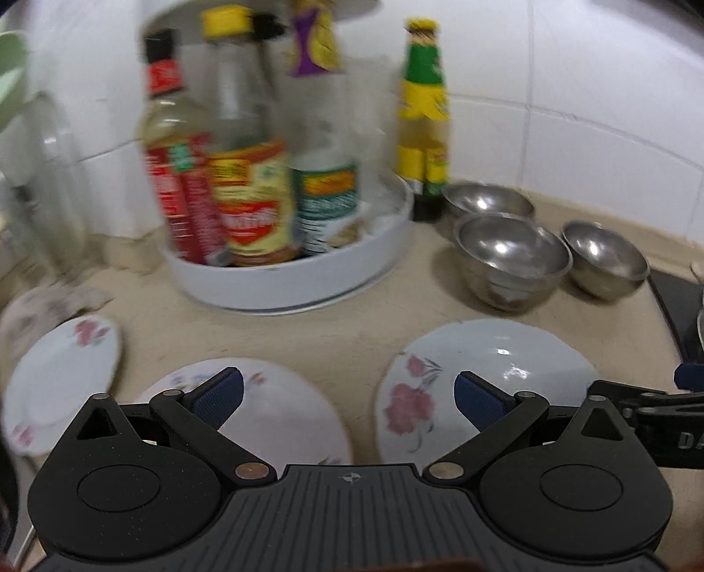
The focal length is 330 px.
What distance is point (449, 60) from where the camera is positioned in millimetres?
344

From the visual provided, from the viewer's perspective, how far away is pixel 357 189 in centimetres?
28.1

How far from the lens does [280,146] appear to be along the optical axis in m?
0.218

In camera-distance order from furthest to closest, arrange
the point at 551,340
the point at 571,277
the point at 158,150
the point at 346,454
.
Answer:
1. the point at 571,277
2. the point at 551,340
3. the point at 158,150
4. the point at 346,454

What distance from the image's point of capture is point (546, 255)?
0.280 m

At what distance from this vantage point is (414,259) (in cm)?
35.8

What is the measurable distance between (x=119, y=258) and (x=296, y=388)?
1.179 feet

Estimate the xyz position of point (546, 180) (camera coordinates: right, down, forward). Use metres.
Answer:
(0.270, -0.166, 0.398)

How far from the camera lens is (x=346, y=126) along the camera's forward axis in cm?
24.2

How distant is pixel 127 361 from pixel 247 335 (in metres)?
0.126

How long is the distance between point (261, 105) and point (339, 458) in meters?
0.239

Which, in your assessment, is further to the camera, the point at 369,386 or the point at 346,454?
the point at 369,386

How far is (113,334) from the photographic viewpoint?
245 mm

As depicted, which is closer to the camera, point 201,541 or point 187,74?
point 201,541

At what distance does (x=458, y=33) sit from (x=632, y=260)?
364 mm

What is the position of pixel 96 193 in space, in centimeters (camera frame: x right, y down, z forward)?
(-36.9, -13.9, 32.1)

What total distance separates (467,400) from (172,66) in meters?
0.292

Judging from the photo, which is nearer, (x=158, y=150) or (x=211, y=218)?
(x=158, y=150)

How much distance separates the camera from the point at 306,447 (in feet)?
0.592

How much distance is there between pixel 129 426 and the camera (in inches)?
2.50

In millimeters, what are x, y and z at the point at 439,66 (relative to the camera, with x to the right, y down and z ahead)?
(92, -269, 307)

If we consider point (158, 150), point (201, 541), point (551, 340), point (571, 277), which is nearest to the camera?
point (201, 541)

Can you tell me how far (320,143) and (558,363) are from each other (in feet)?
0.850
